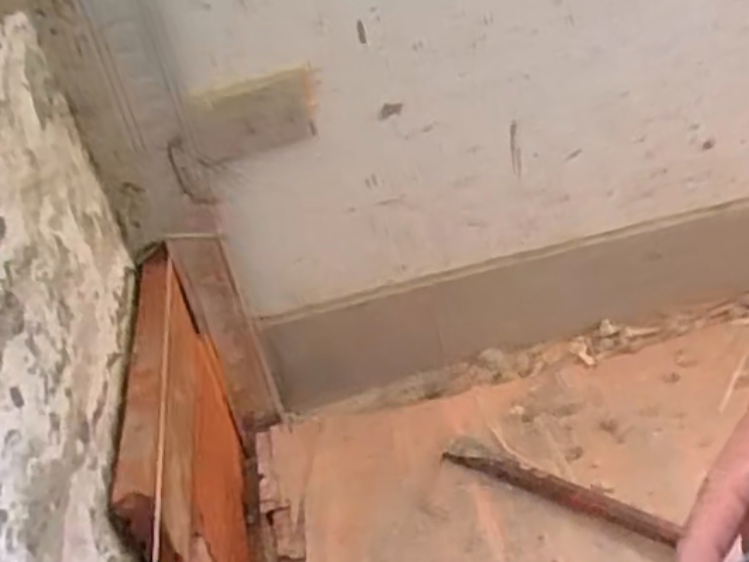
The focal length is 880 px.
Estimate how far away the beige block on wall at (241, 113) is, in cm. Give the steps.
Endpoints: (190, 131), (314, 100)
Physical size ≈ 8.0 cm
Apparent size = √((314 - 190)² + (131 - 100)²) = 128 px
Distance from the camera = focal length · physical size / apparent size = 880 · 8.0 / 128 = 55.0 cm
